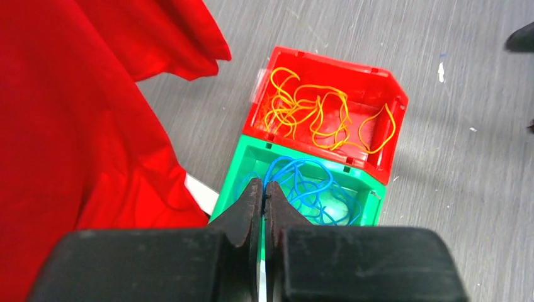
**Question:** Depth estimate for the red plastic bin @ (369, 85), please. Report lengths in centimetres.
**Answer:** 33.0 cm

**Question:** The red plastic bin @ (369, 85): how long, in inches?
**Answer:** 7.0 in

